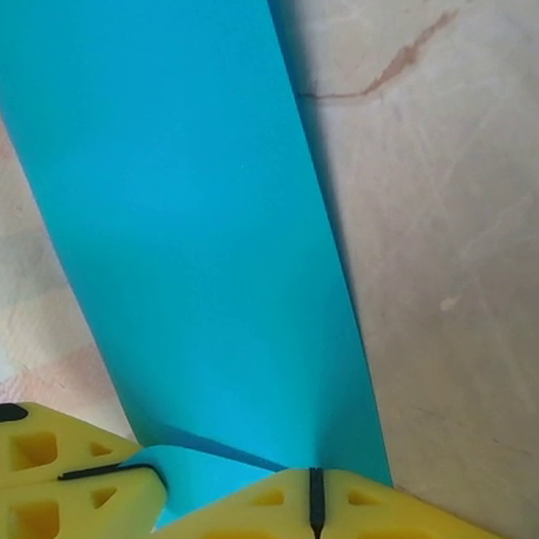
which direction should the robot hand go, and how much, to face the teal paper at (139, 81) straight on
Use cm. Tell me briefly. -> I'd say 3.1 cm to the left and 6.5 cm up.
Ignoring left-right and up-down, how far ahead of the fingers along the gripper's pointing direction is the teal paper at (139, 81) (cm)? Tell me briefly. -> Estimated 3.0 cm.
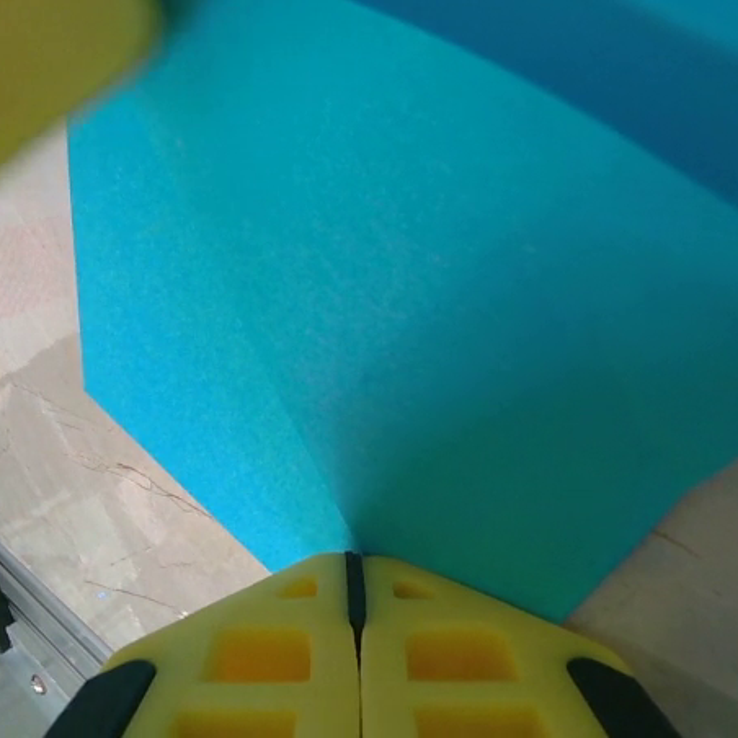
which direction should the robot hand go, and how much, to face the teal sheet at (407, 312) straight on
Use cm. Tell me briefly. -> I'd say 0.4 cm to the right and 4.7 cm up.
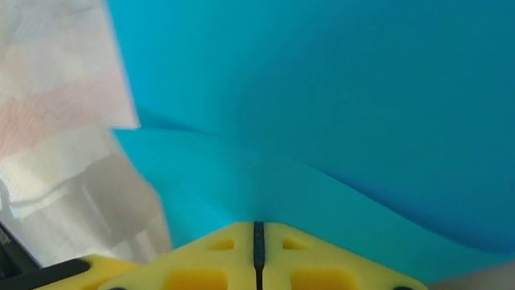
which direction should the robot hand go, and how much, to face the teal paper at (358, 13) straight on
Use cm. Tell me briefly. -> I'd say 1.4 cm to the right and 5.6 cm up.
